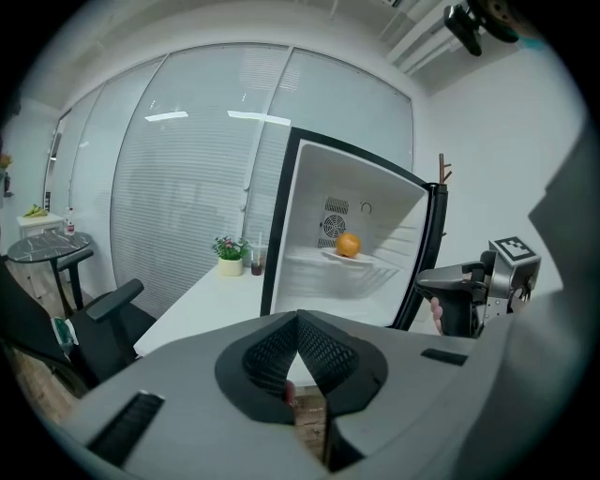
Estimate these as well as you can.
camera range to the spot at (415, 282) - 18.2 centimetres
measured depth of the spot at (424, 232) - 32.0 centimetres
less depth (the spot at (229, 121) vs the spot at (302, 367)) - the spot at (302, 367)
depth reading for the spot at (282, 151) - 69.2 centimetres
